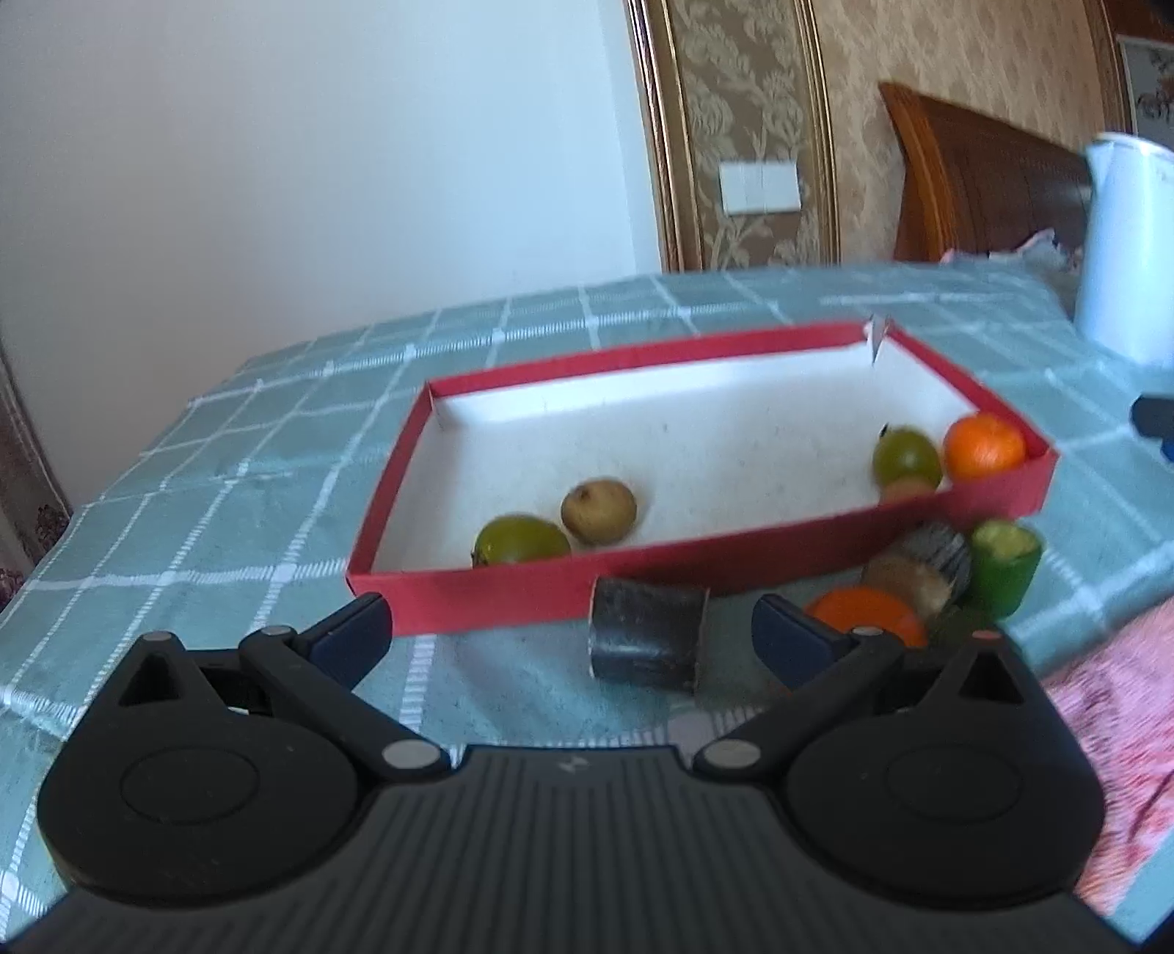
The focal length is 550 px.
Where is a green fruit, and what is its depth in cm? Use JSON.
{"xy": [522, 540], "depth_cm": 19.4}
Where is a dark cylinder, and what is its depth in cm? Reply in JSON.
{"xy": [646, 643], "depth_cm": 15.2}
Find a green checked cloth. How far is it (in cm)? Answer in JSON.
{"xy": [221, 485], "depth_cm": 33.5}
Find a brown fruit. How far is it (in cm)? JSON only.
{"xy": [599, 511], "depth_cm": 21.7}
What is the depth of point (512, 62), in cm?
70.8
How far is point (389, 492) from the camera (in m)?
0.245
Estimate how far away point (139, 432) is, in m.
0.747
